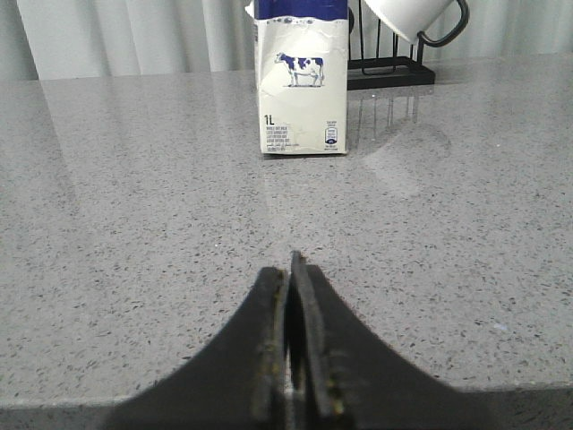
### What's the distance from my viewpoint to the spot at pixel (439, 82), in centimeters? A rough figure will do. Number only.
59

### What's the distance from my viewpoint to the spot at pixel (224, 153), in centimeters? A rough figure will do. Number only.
41

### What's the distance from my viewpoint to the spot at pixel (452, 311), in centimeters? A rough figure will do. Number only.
21

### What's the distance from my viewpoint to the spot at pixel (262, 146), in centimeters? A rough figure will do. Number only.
38

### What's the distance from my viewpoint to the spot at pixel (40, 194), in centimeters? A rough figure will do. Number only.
35

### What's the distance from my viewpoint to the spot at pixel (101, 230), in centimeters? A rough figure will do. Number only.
30

